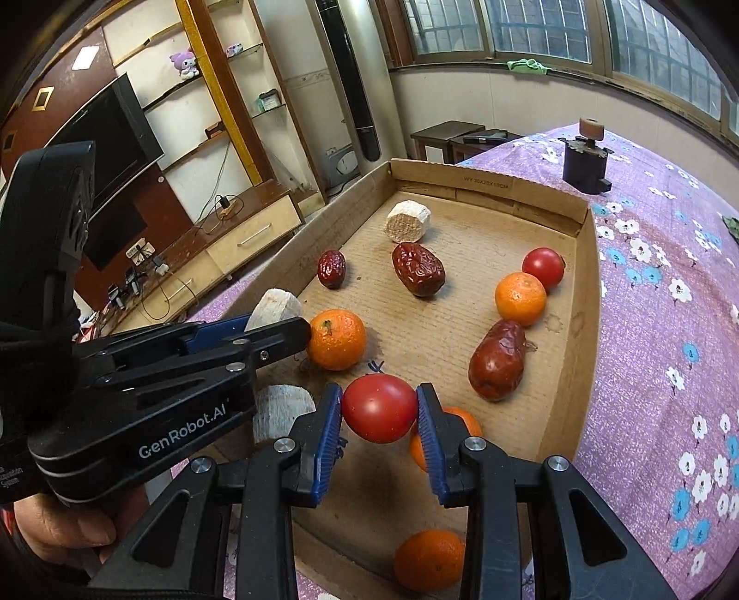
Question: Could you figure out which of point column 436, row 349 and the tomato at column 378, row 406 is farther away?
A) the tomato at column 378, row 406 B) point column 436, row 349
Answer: B)

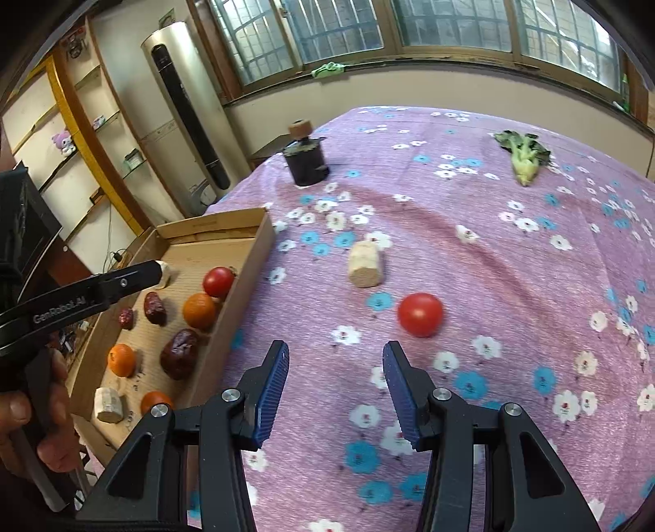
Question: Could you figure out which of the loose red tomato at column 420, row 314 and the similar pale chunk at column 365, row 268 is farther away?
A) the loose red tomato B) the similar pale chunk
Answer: B)

